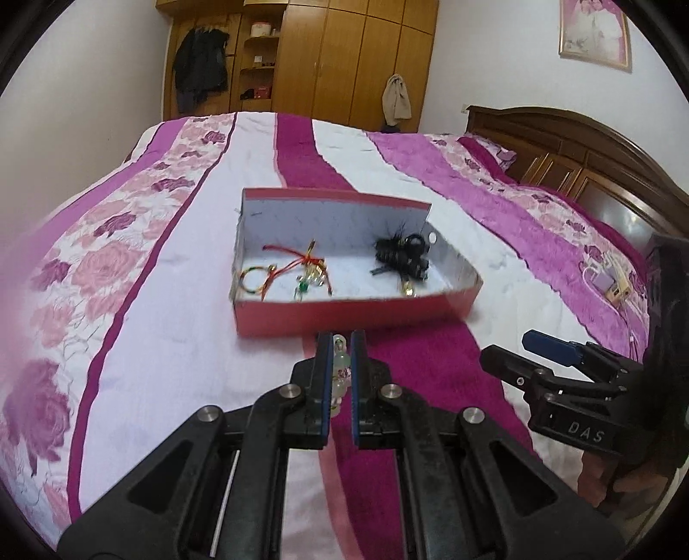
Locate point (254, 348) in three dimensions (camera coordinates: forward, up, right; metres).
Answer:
(0.216, -0.064, -0.075)

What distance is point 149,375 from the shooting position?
0.165m

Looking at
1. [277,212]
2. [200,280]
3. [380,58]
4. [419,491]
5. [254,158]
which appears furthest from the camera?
[380,58]

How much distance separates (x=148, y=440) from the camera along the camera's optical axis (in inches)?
4.83

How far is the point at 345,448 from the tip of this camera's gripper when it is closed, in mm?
91

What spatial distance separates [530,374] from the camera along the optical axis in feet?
0.380

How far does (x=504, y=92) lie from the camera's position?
1.340 m

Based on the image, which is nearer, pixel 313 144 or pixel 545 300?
pixel 545 300

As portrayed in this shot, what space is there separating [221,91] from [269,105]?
724 mm

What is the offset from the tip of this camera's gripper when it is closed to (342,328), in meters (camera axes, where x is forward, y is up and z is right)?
(0.113, -0.015, 0.003)

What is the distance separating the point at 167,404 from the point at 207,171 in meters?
0.643

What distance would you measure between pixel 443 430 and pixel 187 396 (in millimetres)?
184

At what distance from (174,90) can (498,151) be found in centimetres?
329.7

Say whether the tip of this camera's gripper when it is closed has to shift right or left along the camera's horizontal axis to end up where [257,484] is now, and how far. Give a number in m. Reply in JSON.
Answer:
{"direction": "left", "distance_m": 0.018}

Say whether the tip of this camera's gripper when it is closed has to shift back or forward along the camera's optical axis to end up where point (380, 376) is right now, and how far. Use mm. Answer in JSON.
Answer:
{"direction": "back", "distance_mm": 42}

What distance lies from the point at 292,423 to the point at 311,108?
106.91 inches

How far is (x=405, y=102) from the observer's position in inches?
89.10

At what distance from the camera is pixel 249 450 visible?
5.2 centimetres

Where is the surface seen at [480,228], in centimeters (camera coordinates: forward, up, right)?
(54.7, 10.8, 32.6)

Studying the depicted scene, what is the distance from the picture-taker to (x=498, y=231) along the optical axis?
543 mm

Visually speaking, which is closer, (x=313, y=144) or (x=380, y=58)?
(x=313, y=144)

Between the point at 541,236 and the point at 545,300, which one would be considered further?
the point at 541,236

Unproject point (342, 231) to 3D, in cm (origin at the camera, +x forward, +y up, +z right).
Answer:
(36.8, 6.0, 0.3)

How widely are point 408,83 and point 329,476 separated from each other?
3073 millimetres

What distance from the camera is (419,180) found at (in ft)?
2.704

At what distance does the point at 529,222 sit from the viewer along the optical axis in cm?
70.0

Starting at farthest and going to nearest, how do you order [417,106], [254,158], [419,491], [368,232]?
[417,106] → [254,158] → [368,232] → [419,491]
